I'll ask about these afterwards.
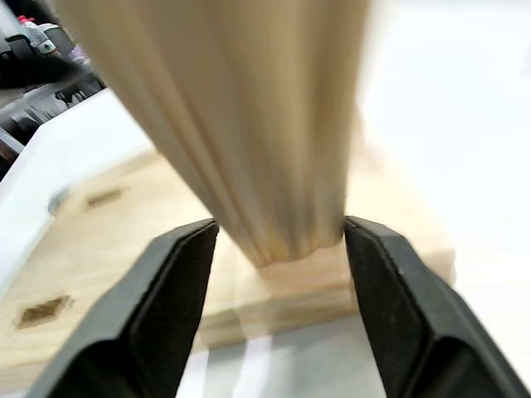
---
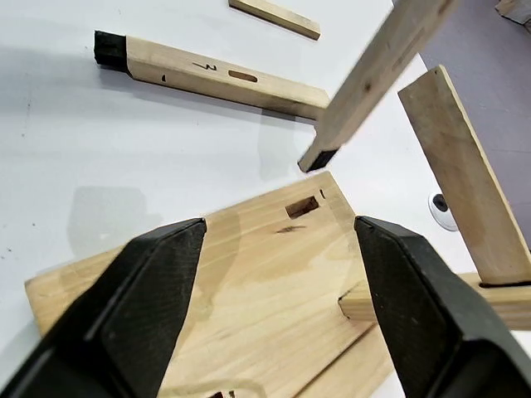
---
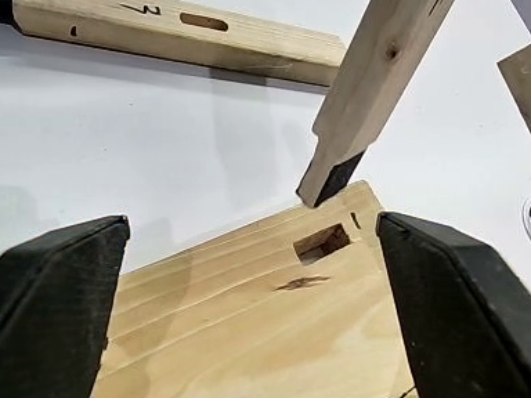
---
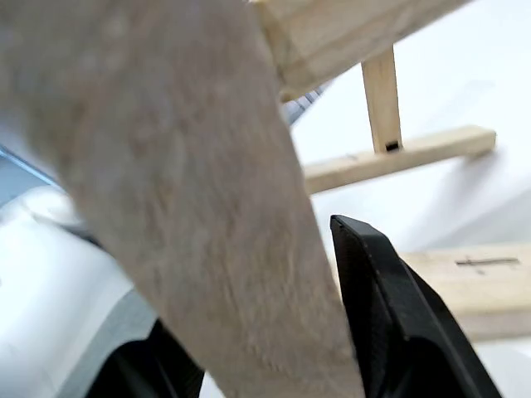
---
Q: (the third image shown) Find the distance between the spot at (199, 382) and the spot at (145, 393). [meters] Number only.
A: 0.022
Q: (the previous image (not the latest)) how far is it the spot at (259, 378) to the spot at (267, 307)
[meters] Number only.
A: 0.031
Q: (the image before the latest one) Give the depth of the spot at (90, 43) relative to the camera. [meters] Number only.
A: 0.243
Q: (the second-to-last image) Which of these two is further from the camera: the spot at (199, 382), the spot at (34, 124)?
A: spot at (34, 124)
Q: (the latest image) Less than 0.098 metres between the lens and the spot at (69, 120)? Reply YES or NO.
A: YES.
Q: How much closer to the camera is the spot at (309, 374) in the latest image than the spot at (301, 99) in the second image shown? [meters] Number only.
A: 0.223
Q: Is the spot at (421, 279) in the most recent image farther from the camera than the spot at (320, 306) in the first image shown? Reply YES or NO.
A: NO.
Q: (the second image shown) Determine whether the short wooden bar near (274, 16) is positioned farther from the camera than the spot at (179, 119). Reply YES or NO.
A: YES.
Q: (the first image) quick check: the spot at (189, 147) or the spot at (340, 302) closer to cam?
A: spot at (189, 147)
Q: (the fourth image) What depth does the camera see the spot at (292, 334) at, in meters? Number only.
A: 0.060
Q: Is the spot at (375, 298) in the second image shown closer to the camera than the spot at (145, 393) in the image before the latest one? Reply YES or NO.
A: YES.
